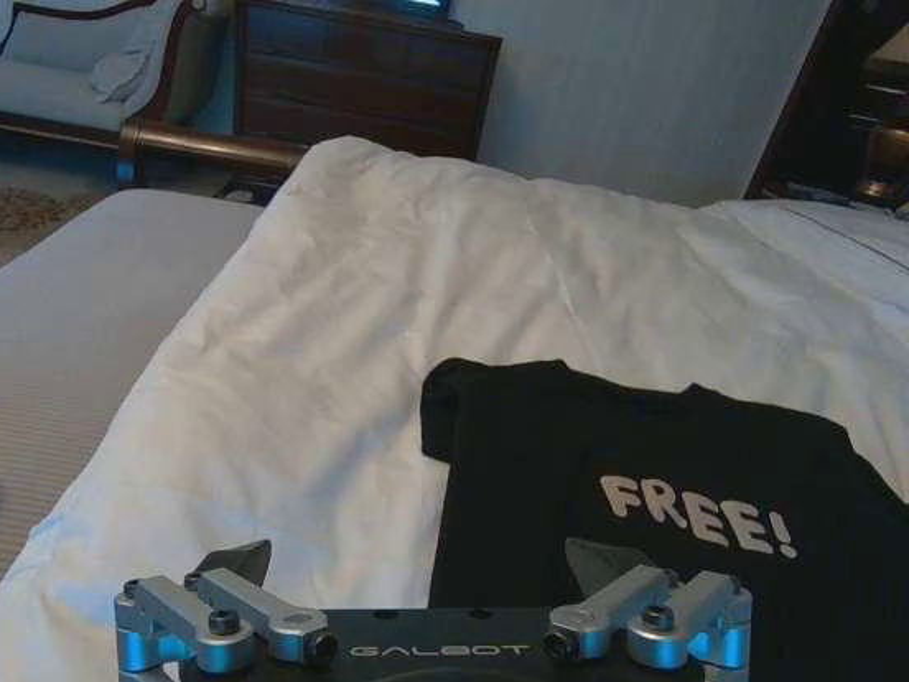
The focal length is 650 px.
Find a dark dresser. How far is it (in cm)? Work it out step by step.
Pixel: (325, 66)
Endpoints: (238, 63), (489, 88)
Size in pixels = √((489 - 238)² + (88 - 63)²) = 252 px
Physical size ≈ 112.3 cm
Depth = focal length × physical size / size in pixels = 650 × 112.3 / 252 = 289.7 cm
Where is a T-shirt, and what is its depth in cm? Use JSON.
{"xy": [708, 481], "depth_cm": 60.1}
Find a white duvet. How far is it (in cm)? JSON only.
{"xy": [267, 424], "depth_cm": 54.5}
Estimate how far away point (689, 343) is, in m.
0.88
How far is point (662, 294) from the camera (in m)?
1.03
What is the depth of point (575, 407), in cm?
66.3
